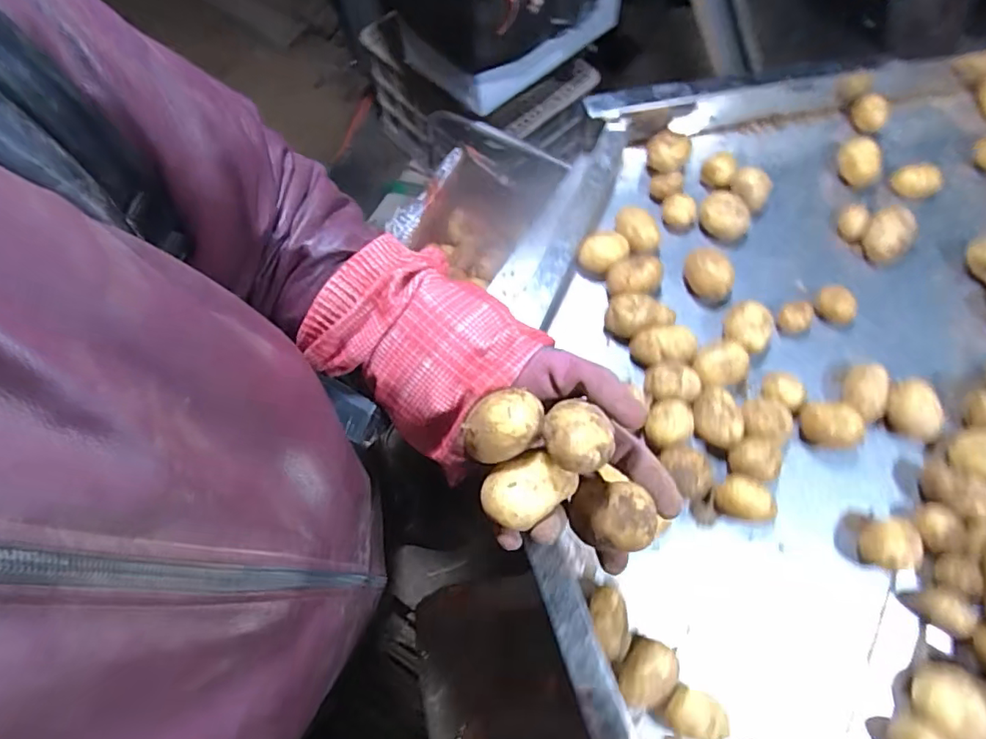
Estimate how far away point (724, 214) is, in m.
0.544
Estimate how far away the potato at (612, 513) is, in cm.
32.5
